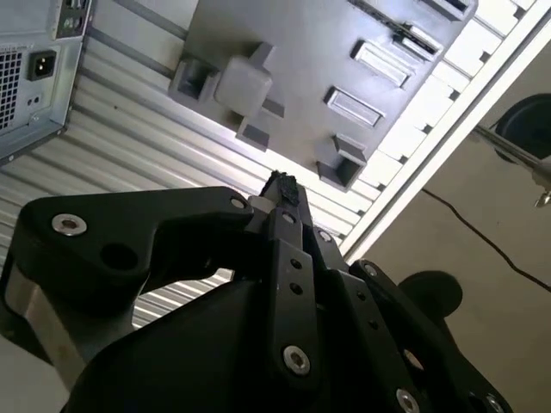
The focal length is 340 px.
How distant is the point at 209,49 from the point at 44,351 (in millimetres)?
302

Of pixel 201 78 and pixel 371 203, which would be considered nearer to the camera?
pixel 201 78

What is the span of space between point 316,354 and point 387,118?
0.315m

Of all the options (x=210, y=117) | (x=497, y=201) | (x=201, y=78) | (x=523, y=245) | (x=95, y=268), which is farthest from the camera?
(x=523, y=245)

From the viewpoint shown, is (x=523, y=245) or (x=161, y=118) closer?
(x=161, y=118)

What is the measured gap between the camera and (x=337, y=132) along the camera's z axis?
35.0cm

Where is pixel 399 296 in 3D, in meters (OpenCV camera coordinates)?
(0.039, 0.028, 0.105)

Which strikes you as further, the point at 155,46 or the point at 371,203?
the point at 371,203

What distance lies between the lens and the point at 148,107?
35.1 centimetres

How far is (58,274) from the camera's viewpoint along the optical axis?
63 mm

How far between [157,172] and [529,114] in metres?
1.186

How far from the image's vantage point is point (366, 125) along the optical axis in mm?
335

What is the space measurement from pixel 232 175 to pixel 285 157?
6.5 cm

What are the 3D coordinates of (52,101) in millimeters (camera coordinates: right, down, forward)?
(-221, -105, 336)

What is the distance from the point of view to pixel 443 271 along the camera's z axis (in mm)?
1469

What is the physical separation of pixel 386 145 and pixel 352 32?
121 millimetres

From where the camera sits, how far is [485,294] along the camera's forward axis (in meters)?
1.544

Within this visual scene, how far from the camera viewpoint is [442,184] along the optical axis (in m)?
1.239

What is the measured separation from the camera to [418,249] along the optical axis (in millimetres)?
1401

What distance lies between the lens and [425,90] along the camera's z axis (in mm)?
333

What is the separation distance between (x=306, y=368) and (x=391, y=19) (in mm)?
316

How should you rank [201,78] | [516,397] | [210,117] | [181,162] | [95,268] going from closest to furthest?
1. [95,268]
2. [201,78]
3. [210,117]
4. [181,162]
5. [516,397]

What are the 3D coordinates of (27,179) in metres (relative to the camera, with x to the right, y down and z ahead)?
(-0.291, -0.031, 0.398)
